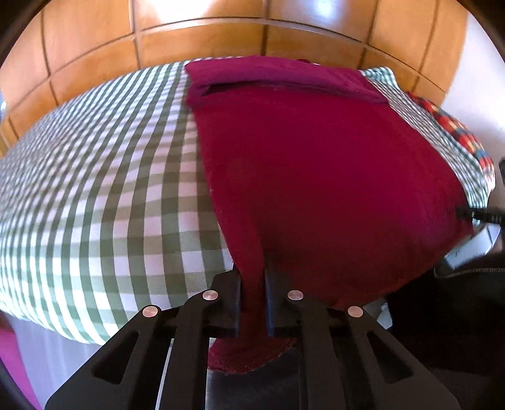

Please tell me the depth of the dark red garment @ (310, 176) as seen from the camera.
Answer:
181 mm
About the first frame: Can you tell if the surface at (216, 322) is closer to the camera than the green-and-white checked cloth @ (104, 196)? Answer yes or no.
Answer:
yes
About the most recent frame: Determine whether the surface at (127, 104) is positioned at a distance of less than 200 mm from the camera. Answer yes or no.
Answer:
no
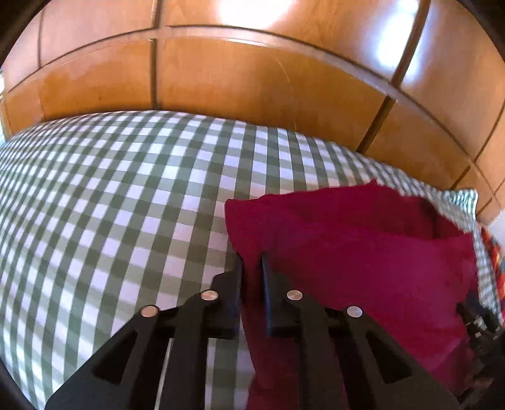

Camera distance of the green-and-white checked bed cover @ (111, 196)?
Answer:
146 mm
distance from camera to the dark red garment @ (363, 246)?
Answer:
150 mm
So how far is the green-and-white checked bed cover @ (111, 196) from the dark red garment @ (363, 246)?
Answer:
232 mm
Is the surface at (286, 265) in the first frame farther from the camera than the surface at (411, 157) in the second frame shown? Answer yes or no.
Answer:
no
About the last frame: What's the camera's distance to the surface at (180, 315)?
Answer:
62 mm
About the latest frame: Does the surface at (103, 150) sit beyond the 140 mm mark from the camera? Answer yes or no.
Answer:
yes
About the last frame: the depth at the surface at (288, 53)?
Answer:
235 mm
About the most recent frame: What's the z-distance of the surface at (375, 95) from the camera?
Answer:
262 mm
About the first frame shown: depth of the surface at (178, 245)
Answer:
133 mm
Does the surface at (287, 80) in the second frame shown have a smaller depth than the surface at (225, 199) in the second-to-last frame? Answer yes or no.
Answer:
no
